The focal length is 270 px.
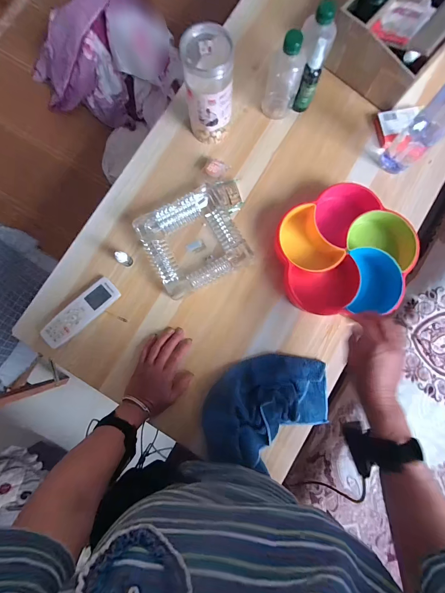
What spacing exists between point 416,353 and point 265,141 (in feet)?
2.493

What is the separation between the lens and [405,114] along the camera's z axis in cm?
57.4

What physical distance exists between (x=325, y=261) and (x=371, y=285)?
0.102 meters

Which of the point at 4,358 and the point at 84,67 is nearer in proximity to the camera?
the point at 4,358

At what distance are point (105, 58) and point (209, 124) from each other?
2.204 ft

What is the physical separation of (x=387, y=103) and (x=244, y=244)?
0.445 metres

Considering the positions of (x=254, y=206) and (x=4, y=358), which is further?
(x=4, y=358)

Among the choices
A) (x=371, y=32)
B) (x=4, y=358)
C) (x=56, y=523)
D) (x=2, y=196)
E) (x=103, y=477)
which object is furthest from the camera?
(x=2, y=196)

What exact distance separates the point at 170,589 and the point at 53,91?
130.7 cm

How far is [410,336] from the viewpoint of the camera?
86.3cm

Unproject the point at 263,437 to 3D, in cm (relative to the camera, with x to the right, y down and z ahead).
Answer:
(7.7, 26.3, 50.3)

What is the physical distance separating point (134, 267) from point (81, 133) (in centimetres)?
76.9

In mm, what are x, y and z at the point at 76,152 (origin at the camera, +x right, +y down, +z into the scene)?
(-534, -528, 992)

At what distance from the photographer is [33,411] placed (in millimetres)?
1138

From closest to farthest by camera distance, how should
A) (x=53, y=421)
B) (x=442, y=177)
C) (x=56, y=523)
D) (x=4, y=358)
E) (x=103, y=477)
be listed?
1. (x=56, y=523)
2. (x=103, y=477)
3. (x=442, y=177)
4. (x=4, y=358)
5. (x=53, y=421)

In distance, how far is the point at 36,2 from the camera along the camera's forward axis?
1.032 meters

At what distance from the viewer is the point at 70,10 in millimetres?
836

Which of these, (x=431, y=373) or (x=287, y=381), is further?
(x=431, y=373)

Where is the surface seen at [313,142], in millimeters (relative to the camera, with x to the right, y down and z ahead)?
(199, -338, 594)

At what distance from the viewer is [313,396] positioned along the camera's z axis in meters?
0.522

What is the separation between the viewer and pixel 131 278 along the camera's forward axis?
547mm

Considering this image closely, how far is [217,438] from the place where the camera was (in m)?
0.501

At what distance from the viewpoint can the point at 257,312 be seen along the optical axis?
54.3cm
